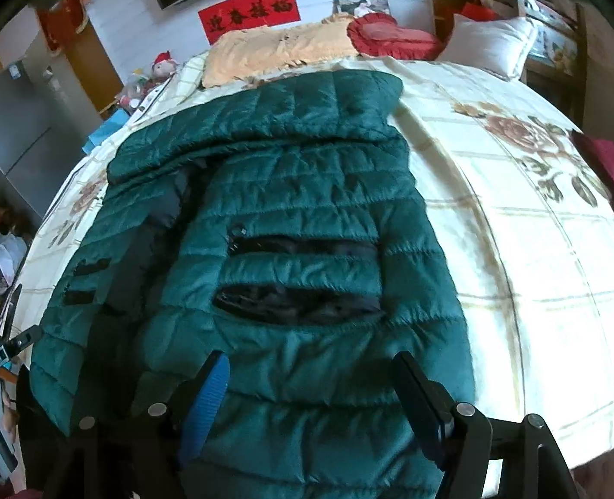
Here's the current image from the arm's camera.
Does point (214,337) appear deeper in the image than point (432,78)?
no
How far would I have to move to get from point (441,430) to point (432,78) in a straight line (inches)?
24.6 inches
please estimate depth for point (147,380)
Use inches.
5.2 inches
For the log: distance between point (214,337) and point (147,380) (inches)?
2.3 inches
nearer the camera? point (422,154) or point (217,378)
point (217,378)
